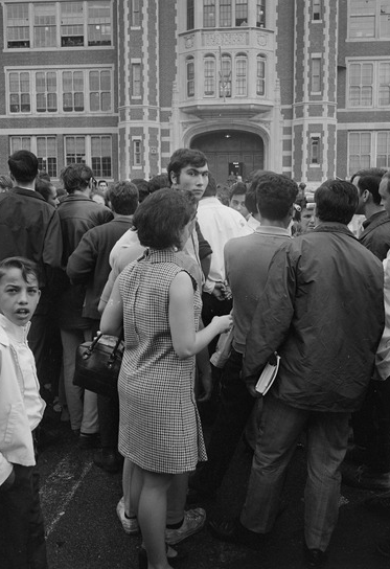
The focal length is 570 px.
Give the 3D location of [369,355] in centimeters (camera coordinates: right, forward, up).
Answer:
(88, 286, -36)

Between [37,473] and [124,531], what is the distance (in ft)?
2.30

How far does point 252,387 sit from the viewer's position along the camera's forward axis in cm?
297

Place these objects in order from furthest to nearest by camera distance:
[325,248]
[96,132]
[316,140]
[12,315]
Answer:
[316,140], [96,132], [325,248], [12,315]

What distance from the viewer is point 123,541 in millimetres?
2786

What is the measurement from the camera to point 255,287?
3.22m

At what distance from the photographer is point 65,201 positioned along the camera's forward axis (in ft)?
13.3

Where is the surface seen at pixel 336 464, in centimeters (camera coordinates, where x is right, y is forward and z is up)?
(72, 288, -92)

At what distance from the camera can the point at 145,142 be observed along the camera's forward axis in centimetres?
1468

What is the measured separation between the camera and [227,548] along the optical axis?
290cm

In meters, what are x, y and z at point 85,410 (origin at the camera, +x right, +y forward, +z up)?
(-0.68, 3.55, -0.78)

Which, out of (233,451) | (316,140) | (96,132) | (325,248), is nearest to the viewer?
(325,248)

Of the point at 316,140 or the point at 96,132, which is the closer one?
the point at 96,132

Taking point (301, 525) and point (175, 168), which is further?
point (175, 168)

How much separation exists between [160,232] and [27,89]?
913 mm

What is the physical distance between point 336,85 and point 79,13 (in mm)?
11589

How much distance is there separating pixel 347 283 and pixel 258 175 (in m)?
1.50

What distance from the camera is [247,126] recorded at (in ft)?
36.1

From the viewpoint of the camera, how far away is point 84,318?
3.60m

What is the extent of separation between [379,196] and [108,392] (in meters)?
2.48

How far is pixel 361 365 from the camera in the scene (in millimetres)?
2819

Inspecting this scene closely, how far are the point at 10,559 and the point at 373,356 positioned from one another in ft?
6.22

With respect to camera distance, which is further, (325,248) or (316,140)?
(316,140)
